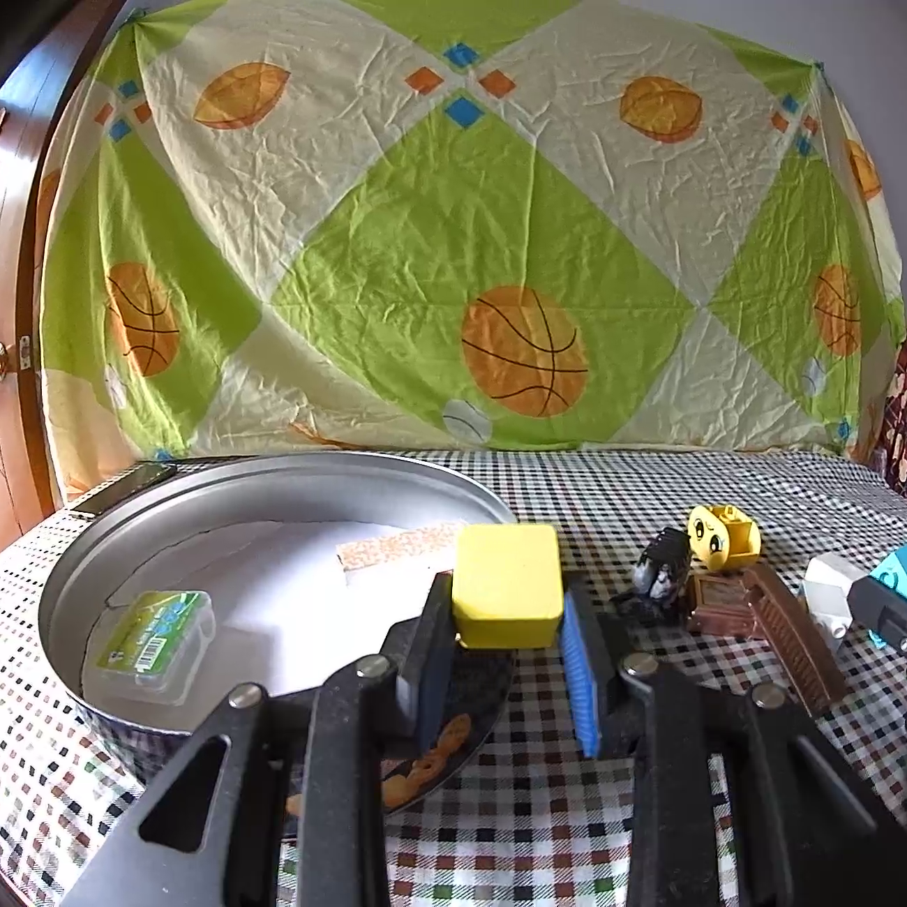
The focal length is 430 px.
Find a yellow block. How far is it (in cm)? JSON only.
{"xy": [509, 583], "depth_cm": 10.9}
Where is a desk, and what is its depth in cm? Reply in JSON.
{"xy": [659, 489], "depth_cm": 44.9}
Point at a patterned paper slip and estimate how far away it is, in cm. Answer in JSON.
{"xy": [398, 548], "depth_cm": 22.1}
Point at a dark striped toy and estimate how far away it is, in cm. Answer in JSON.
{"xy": [663, 576], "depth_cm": 21.2}
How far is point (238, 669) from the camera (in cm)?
17.1
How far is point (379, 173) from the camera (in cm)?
38.3
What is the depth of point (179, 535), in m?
0.251
